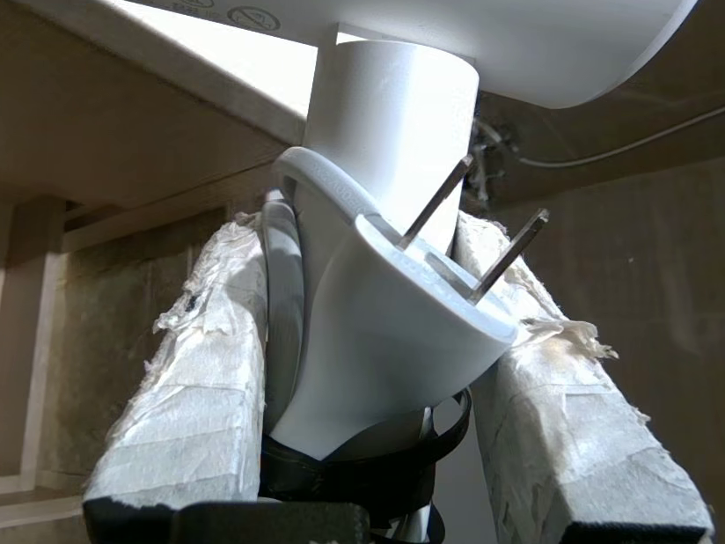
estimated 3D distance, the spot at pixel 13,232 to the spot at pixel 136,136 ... 39 cm
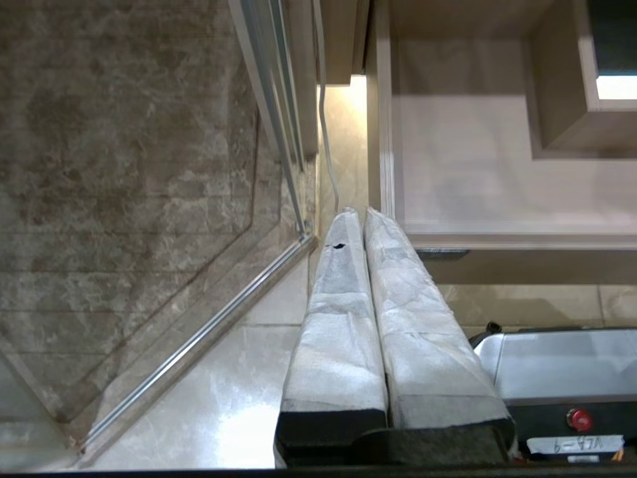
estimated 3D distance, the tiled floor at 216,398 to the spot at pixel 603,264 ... 64 cm
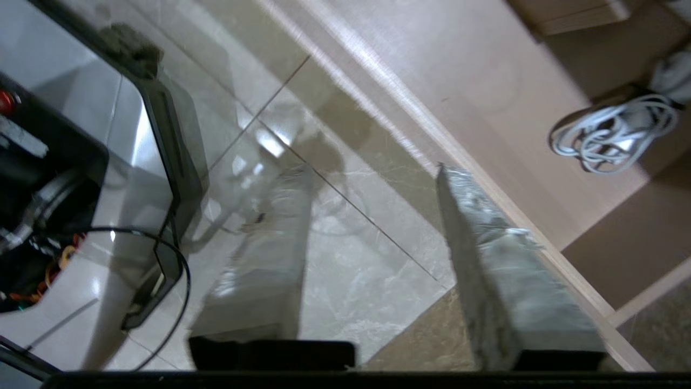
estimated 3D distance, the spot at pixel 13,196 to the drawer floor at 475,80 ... 59 cm
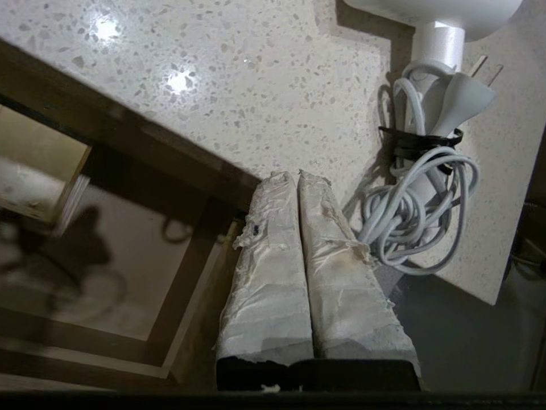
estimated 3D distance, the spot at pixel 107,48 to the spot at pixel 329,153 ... 15 cm
